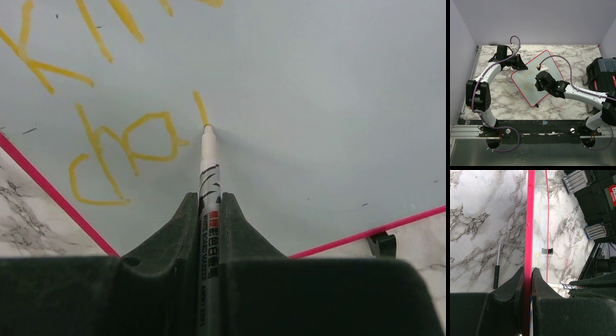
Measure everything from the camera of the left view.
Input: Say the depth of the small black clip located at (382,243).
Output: Looks like 23.4 cm.
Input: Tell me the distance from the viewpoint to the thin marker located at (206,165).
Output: Close to 15.5 cm.
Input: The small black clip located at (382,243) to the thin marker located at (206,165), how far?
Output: ~15.9 cm
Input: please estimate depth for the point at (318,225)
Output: Maybe 23.9 cm.
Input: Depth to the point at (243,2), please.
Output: Maybe 14.6 cm.
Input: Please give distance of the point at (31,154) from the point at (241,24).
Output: Around 13.7 cm.
